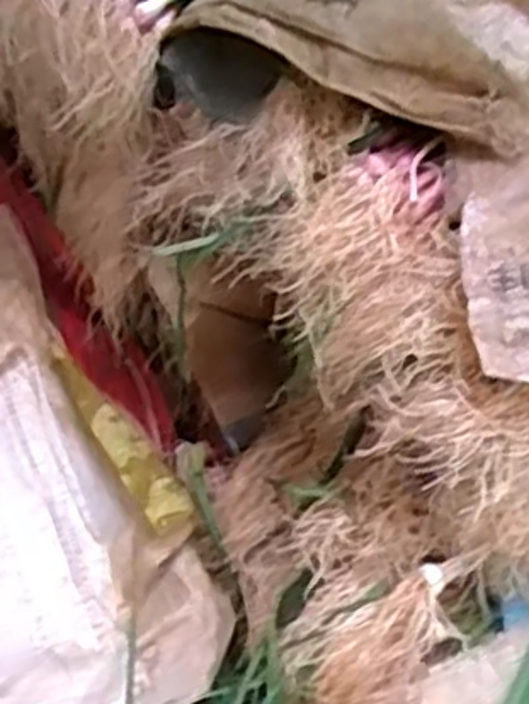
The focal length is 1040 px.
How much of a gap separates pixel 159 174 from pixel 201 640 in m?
0.343

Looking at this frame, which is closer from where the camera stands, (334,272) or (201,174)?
(334,272)

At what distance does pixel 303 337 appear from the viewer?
25.24 inches

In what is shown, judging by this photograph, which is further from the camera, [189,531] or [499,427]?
[189,531]

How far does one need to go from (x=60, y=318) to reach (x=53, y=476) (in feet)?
0.694

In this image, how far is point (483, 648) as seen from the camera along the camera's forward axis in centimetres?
61.2

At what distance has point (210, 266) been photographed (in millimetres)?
743

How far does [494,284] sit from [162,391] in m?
0.415

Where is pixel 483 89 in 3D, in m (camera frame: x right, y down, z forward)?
(0.128, -0.153, 0.591)

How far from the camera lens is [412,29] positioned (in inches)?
23.32

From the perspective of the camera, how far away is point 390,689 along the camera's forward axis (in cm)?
60.4

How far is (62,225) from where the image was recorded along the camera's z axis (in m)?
0.947

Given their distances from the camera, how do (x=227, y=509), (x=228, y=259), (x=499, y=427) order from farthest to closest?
1. (x=227, y=509)
2. (x=228, y=259)
3. (x=499, y=427)

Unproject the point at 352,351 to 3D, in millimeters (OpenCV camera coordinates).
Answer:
(53, -1, 623)

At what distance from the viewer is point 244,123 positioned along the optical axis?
27.55 inches

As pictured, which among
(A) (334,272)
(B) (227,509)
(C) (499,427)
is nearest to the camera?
(C) (499,427)

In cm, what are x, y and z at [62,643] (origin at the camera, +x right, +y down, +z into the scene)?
(-14.1, 20.4, 77.0)

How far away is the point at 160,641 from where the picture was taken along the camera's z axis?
785 millimetres

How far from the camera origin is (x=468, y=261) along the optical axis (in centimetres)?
56.7

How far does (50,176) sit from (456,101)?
1.472 feet

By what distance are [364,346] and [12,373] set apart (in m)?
0.374

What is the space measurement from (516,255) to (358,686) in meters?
0.261

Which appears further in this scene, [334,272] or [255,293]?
[255,293]
